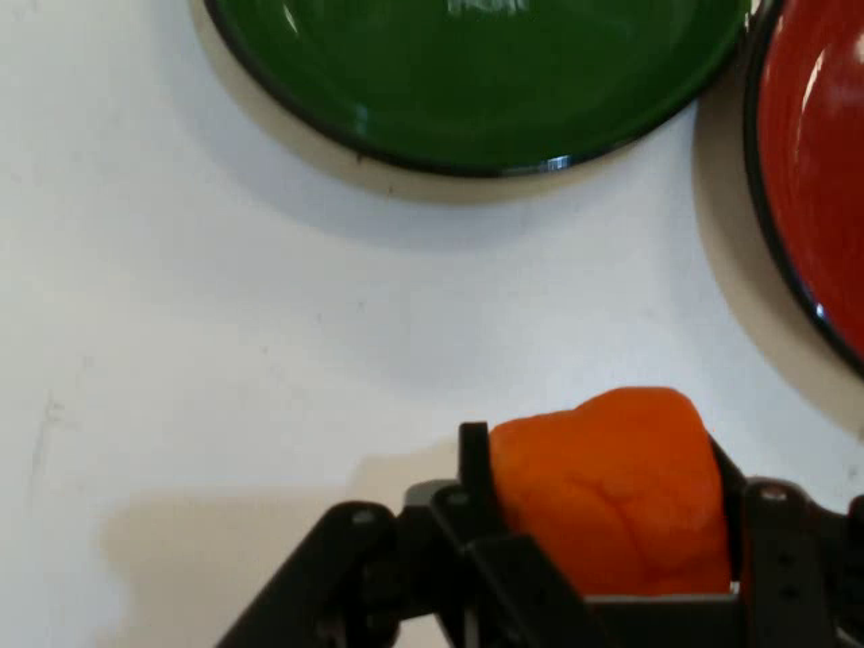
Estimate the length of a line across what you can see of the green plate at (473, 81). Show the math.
Physical size ≈ 15.7 cm
Edge pixels: (265, 89), (701, 89)
Size in pixels = 701 − 265 = 436 px
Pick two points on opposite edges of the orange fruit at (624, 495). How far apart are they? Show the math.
Physical size ≈ 3.9 cm
Edge pixels: (503, 509), (722, 485)
Size in pixels = √((722 − 503)² + (509 − 485)²) = 220 px
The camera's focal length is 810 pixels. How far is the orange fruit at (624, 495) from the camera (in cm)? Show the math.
Depth = focal length × physical size / size in pixels = 810 × 3.9 / 220 = 14.4 cm
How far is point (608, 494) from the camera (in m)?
0.14
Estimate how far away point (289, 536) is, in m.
0.30
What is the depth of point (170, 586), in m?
0.29
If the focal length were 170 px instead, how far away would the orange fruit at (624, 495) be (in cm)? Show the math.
Depth = focal length × physical size / size in pixels = 170 × 3.9 / 220 = 3.0 cm
